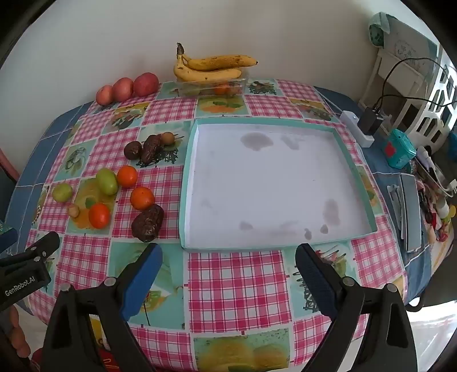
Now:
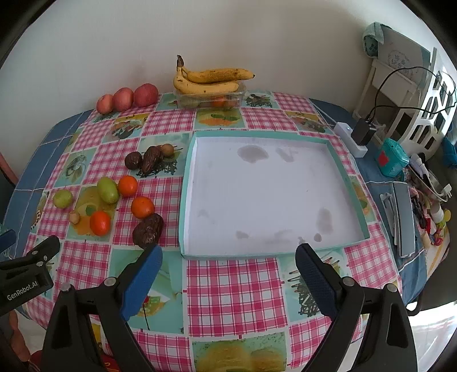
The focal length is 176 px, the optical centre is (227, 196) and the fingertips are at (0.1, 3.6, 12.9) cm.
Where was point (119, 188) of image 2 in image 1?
[118, 179]
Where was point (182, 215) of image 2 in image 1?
[183, 205]
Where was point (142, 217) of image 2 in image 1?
[141, 208]
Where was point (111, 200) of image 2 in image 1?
[110, 191]
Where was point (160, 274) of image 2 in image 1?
[160, 270]
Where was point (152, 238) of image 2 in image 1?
[151, 230]
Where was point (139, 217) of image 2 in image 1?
[139, 208]
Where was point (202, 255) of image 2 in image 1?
[204, 248]
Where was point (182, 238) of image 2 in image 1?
[183, 229]
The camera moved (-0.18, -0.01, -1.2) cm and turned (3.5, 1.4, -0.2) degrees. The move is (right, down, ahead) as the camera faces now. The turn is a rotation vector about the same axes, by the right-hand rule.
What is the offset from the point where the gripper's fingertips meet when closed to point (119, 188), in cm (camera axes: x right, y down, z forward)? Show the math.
Same point in image 1: (118, 179)
Lens distortion: too large to triangulate
Estimated depth ≈ 25.5 cm
Right of the camera ≈ -18.3 cm
Down from the camera ≈ -1.3 cm
From the fingertips = (right, down, depth) - fingertips = (-18.3, -1.3, 25.5) - (0.1, 3.6, 12.9) = (-18.4, -4.9, 12.6) cm
Between the fingers? no
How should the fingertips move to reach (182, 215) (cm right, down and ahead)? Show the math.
Same point in image 1: (183, 205)
Lens distortion: small
Corrected for the turn = (183, 205) rotated by (-3.5, -1.4, 0.2) degrees = (178, 216)
Disparity in x = 178 - 182 = -4 px, too small to triangulate
Estimated depth ≈ 23.4 cm
Right of the camera ≈ -6.2 cm
Down from the camera ≈ 2.6 cm
From the fingertips = (right, down, depth) - fingertips = (-6.2, 2.6, 23.4) - (0.1, 3.6, 12.9) = (-6.3, -1.0, 10.5) cm
Between the fingers? no
